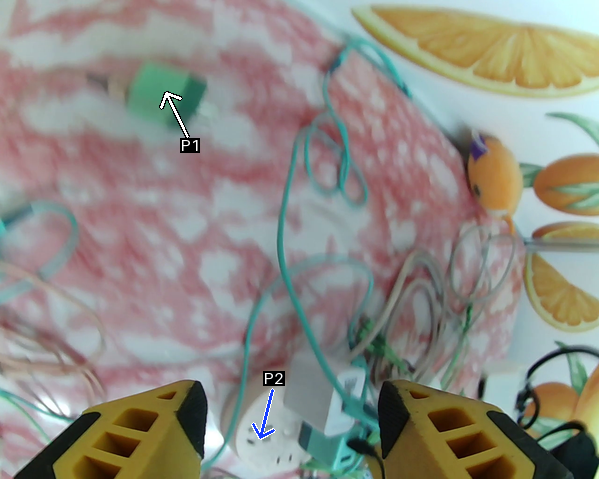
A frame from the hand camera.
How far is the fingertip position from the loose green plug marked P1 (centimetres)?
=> about 16.3 cm
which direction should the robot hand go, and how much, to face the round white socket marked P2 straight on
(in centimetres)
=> 1.6 cm left and 15.1 cm down
